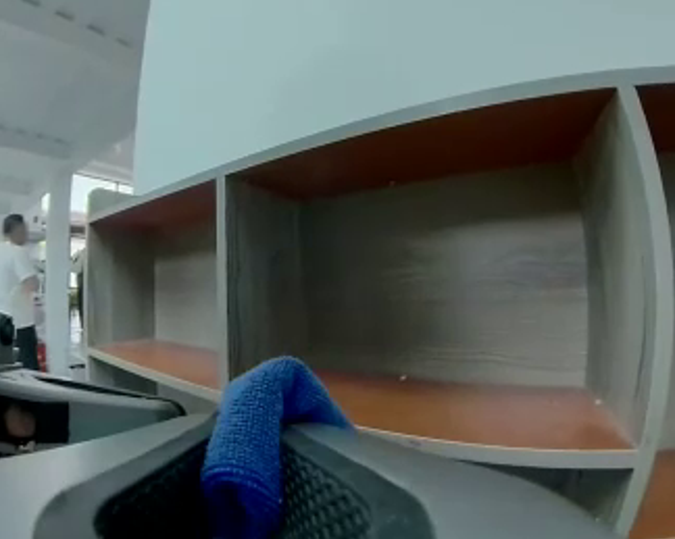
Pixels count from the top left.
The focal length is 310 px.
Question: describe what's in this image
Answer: A blue cloth is draped over the gray gripper in front of an empty shelf with orange-brown boards, with a person in a white top in the background on the left.

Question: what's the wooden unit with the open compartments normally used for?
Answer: It's normally used for storing or displaying things.

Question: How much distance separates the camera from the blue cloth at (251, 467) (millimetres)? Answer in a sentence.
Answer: The depth is 76 mm.

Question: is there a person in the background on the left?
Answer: Yes, there is.

